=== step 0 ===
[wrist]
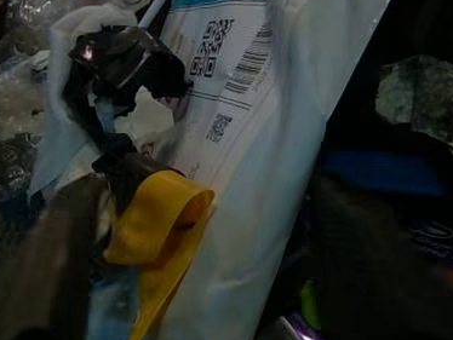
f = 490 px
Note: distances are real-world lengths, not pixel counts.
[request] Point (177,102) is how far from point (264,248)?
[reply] 0.094 m
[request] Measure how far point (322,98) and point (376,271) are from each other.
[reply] 0.044 m
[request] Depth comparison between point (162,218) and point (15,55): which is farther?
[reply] Point (15,55)
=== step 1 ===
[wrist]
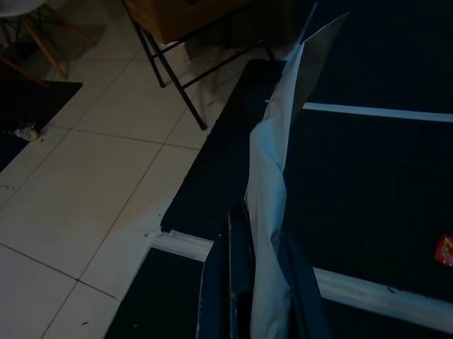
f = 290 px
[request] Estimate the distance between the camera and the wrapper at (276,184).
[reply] 0.074 m
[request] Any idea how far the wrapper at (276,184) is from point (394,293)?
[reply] 0.773 m
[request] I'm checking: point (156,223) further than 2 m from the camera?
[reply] No
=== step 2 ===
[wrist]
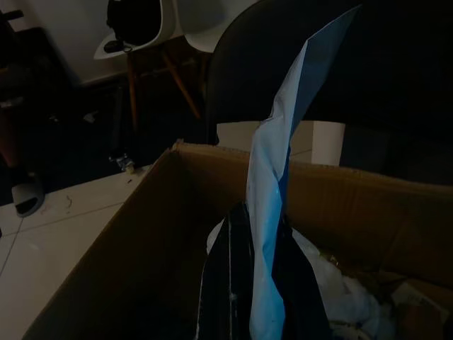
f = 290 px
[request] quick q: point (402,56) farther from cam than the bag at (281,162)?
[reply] Yes
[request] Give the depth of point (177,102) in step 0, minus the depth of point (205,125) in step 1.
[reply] -0.996 m
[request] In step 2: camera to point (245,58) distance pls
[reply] 0.439 m
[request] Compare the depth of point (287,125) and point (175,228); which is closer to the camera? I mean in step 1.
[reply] Point (287,125)
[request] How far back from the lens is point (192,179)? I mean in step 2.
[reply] 0.440 m
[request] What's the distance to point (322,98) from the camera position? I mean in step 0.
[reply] 0.110 m
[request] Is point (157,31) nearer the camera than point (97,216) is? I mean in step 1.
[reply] Yes
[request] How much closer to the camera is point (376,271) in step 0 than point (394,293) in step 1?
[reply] 0.599 m
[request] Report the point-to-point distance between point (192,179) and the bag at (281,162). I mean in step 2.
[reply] 0.374 m
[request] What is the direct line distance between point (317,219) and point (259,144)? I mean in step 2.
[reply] 0.312 m
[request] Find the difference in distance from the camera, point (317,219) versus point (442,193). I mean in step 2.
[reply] 0.090 m
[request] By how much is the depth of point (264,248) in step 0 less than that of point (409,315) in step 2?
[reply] 0.221 m
